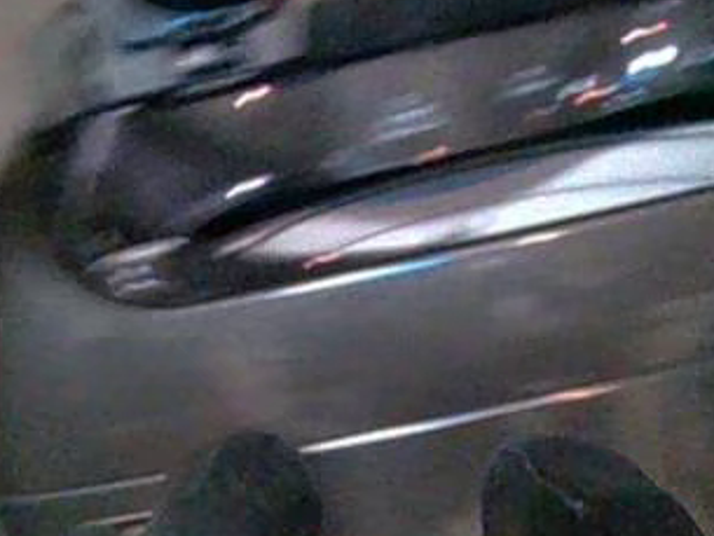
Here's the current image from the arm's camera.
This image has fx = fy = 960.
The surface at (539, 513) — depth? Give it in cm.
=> 8.3
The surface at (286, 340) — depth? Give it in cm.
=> 26.5
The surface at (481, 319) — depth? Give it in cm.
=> 27.3
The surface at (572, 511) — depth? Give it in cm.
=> 7.8
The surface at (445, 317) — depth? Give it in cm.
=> 27.1
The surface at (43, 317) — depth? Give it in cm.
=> 26.3
